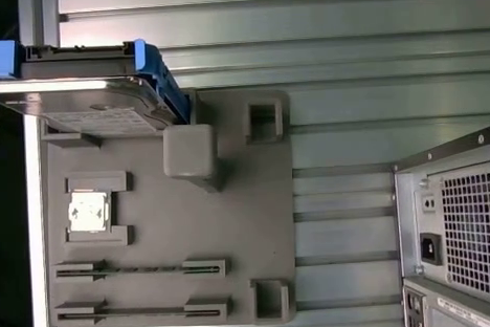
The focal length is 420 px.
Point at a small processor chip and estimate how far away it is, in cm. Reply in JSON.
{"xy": [90, 210], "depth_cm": 35.5}
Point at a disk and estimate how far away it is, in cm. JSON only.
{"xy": [82, 92], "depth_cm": 23.4}
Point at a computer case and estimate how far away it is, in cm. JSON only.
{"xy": [468, 245], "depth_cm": 27.5}
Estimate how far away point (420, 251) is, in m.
0.351
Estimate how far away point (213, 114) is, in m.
0.371
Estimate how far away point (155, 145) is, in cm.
36.9
